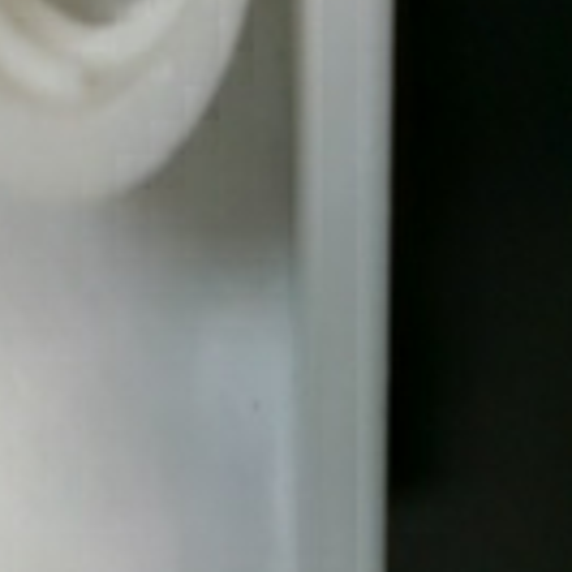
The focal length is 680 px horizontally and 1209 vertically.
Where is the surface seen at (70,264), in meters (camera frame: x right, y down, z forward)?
(-0.026, -0.001, 0.084)

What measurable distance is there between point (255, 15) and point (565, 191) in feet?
0.14

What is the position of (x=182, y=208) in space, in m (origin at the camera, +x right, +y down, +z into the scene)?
(-0.013, -0.005, 0.084)

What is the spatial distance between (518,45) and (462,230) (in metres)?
0.01

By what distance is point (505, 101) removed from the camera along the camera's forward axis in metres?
0.09

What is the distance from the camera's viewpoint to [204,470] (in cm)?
9.0

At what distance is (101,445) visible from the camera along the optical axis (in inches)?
3.50

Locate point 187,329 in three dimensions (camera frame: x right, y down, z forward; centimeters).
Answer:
(-1.3, 0.3, 8.7)

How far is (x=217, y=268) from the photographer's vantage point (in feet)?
0.28

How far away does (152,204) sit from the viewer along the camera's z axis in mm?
83

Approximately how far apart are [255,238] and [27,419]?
0.03 metres

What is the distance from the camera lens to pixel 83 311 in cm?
8.5

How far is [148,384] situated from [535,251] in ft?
0.17

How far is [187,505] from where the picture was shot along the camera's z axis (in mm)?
91

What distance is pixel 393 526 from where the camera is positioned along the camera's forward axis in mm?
96

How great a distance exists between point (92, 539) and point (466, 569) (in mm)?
53

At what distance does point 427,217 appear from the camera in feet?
0.29

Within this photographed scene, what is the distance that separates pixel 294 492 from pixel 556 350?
38mm
